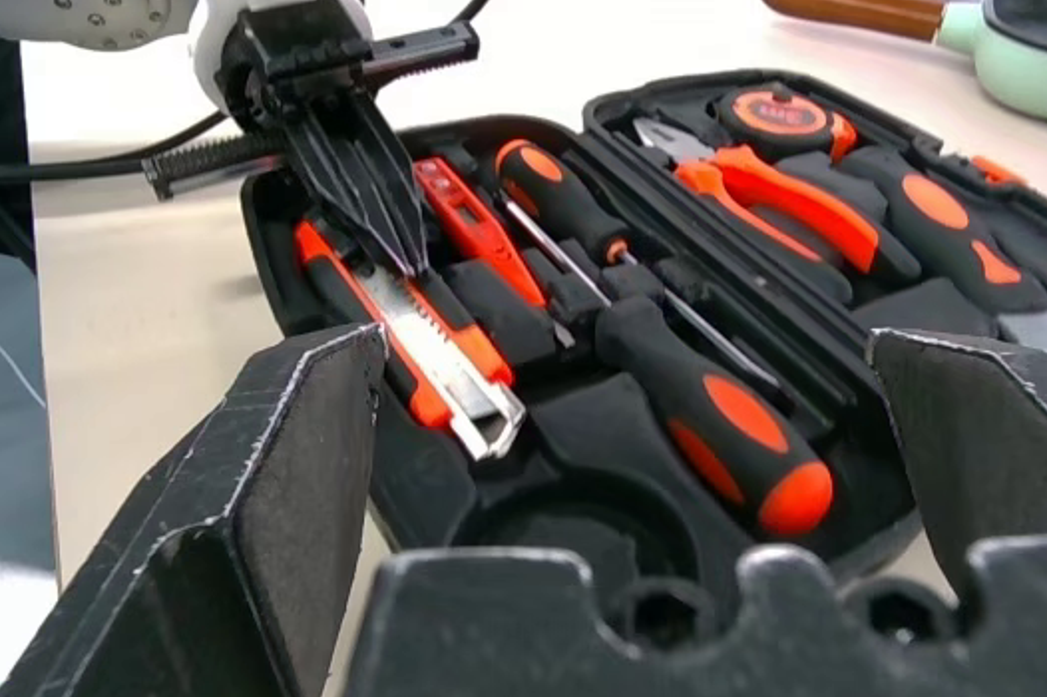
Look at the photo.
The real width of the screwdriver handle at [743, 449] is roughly 2.6 cm.
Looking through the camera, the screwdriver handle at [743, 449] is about 20.5 cm away.
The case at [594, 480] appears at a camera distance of 20.7 cm.
